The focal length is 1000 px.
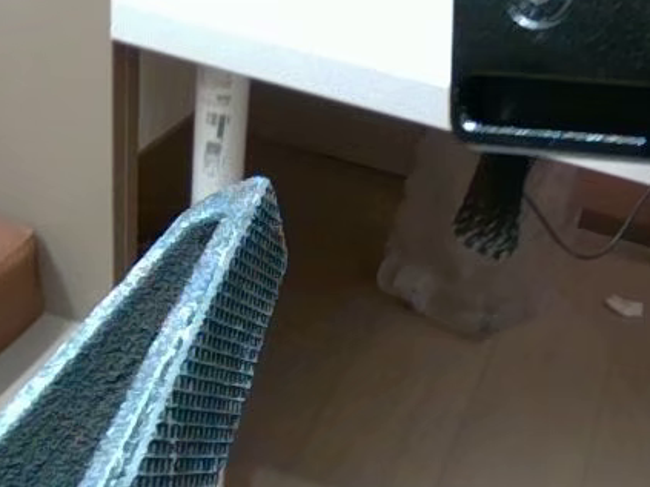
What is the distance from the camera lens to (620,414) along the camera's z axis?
1.526 meters

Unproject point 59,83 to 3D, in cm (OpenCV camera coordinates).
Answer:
(-18.7, -11.7, 80.1)

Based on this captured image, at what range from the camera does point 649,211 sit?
187.8cm

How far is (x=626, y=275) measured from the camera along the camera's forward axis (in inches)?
72.52

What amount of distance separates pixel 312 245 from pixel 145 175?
0.907m

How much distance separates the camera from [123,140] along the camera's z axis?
824 mm

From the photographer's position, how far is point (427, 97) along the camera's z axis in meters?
0.699

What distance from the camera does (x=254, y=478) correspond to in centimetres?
133.3

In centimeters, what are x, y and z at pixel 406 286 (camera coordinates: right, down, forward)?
(13.7, 7.2, 163.8)

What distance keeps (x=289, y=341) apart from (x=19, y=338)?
0.710m

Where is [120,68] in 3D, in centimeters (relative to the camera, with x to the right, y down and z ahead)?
(-14.2, -12.7, 78.7)

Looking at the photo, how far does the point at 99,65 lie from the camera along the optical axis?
78.2cm

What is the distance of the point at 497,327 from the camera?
1.627 meters

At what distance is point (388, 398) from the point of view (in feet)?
4.871
